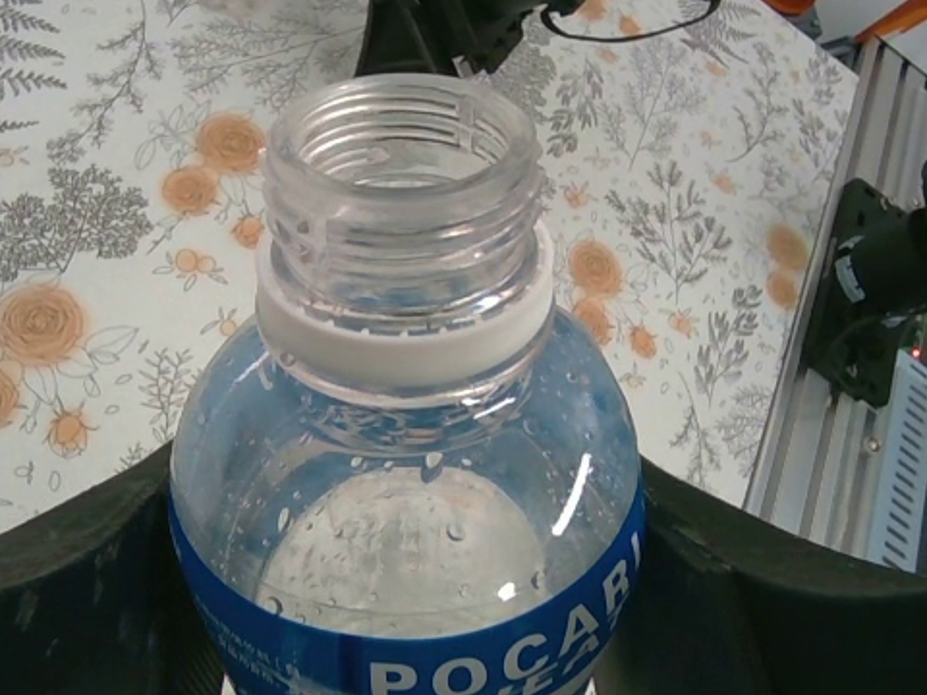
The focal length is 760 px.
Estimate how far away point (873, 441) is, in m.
0.518
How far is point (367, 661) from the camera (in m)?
0.081
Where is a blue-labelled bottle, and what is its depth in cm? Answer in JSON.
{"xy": [406, 446], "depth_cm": 8.7}
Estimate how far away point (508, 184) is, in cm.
7.5
